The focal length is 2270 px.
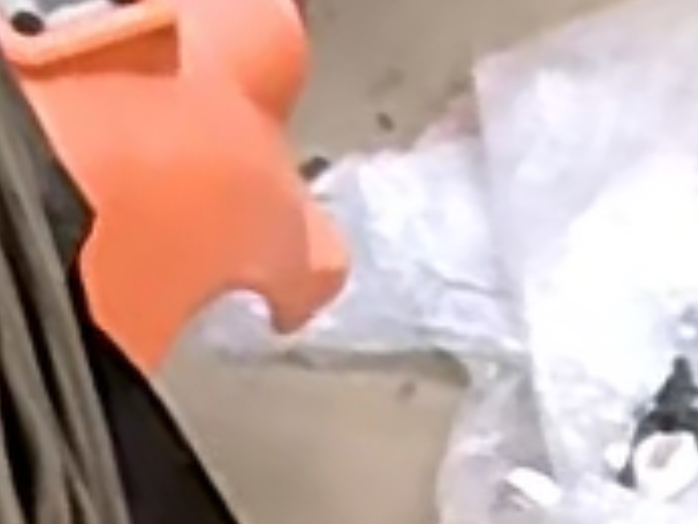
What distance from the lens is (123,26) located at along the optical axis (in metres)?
0.687

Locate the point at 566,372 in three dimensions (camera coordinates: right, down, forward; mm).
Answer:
(103, 53, 1075)

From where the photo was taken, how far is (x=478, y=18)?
1349 millimetres

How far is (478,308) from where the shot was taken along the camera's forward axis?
1.107 meters

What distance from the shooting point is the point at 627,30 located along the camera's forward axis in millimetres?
1309

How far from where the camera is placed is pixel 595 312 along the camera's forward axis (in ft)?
3.667

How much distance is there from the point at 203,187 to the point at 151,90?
0.036 meters

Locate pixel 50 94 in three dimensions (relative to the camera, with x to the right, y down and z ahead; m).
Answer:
(-0.088, -0.049, 0.674)

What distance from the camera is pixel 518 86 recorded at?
125.2cm

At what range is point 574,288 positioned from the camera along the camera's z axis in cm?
112.3

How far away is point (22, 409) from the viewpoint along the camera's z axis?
0.444 meters

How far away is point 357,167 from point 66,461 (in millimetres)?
736

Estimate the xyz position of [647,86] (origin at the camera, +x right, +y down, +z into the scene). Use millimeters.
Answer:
(169, -99, 1280)

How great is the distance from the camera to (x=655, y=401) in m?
1.092
